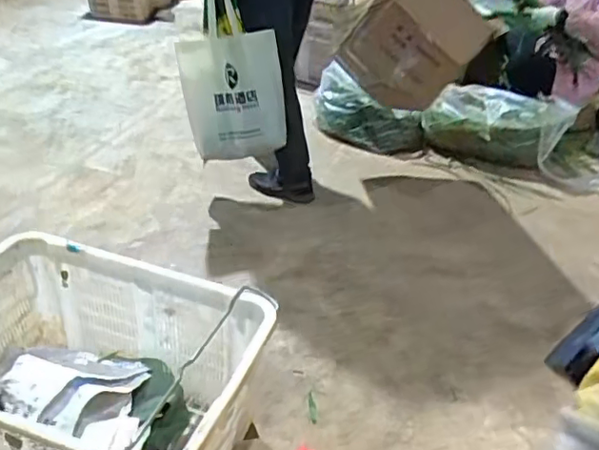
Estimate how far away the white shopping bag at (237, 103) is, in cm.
184.2
